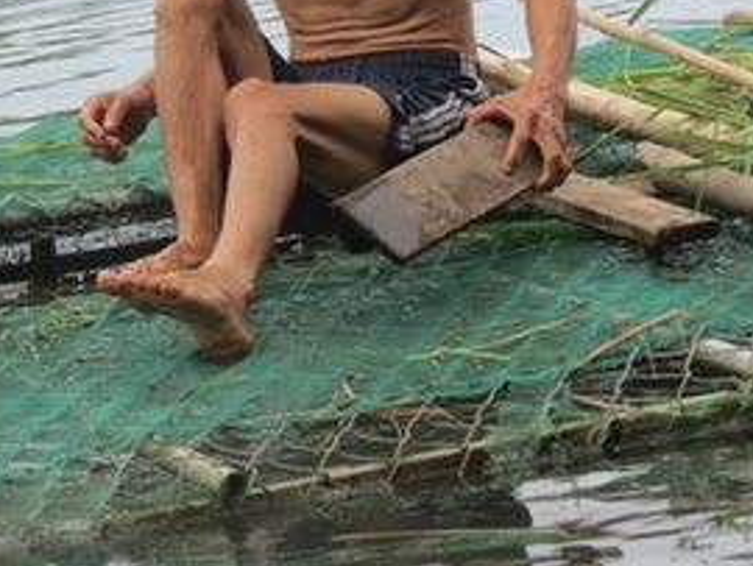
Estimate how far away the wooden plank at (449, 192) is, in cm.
391.0
